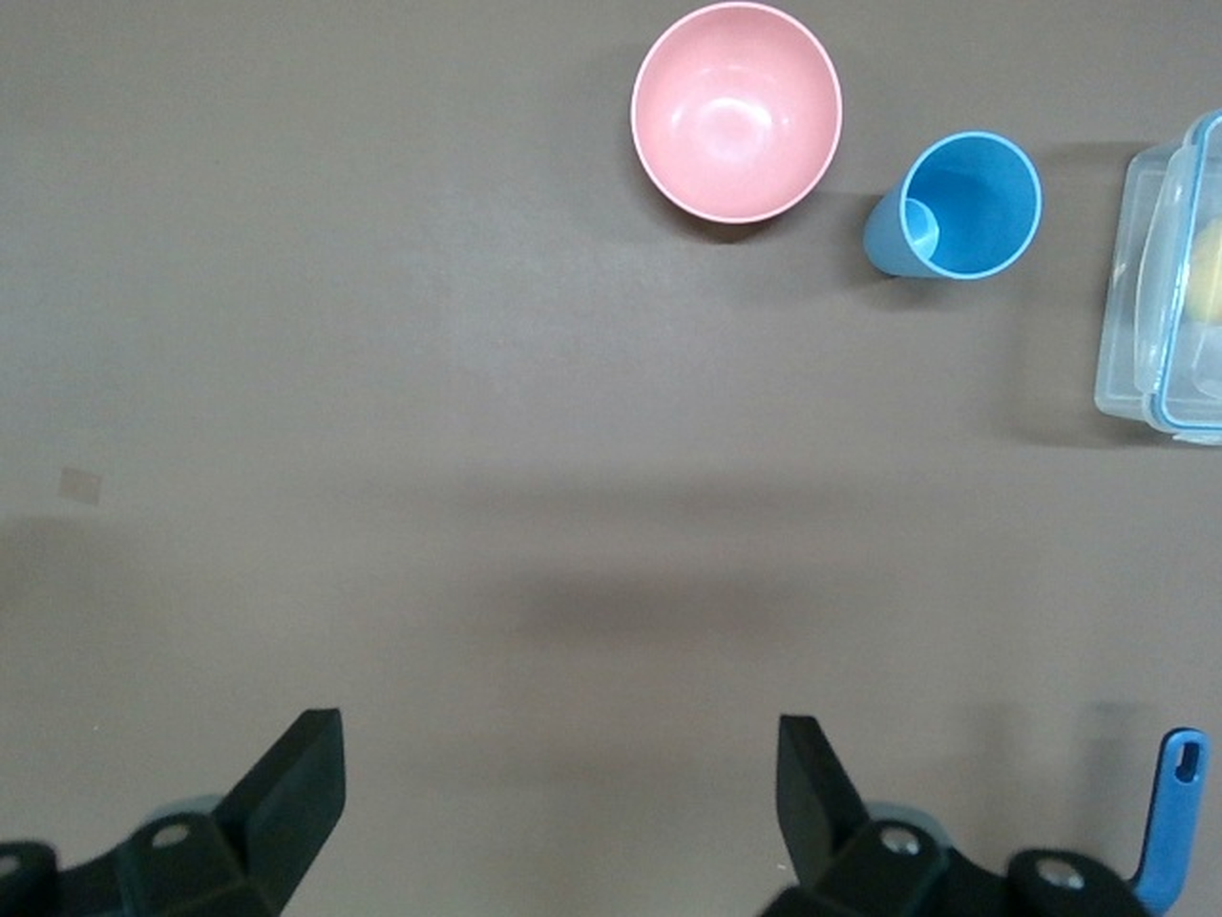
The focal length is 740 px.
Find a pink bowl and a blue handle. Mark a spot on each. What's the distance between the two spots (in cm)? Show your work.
Pink bowl: pixel (736, 94), depth ≈ 50.0 cm
Blue handle: pixel (1159, 877), depth ≈ 50.7 cm
Gap across the image ≈ 61.2 cm
Depth gap = 50.7 − 50.0 = 0.7 cm
Total distance = √(gap across the image² + depth gap²) = √(61.2² + 0.7²) = 61.2 cm
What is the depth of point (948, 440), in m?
0.550
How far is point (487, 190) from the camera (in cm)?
52.4
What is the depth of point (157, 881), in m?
0.096
